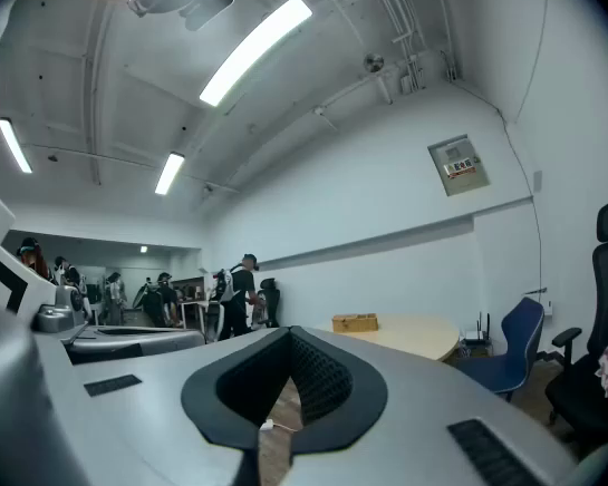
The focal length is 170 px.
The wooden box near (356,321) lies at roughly 40.5in from the camera.
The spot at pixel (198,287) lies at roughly 141.2in from the camera.
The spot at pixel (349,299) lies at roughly 73.5in from the camera.
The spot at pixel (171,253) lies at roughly 182.1in from the camera.
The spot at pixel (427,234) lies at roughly 57.0in from the camera.
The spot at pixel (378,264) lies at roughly 67.4in from the camera.
